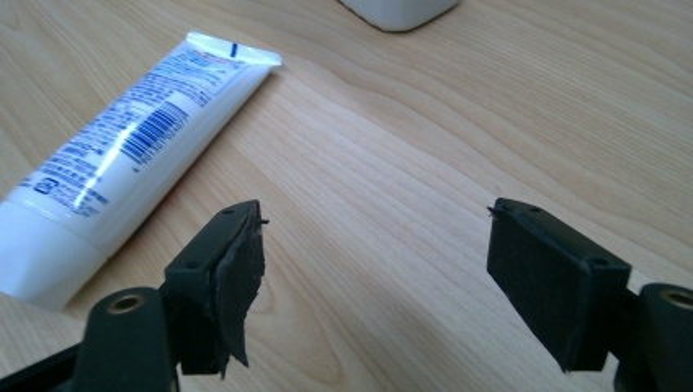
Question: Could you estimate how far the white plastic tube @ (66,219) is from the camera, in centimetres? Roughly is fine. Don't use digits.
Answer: Thirteen centimetres

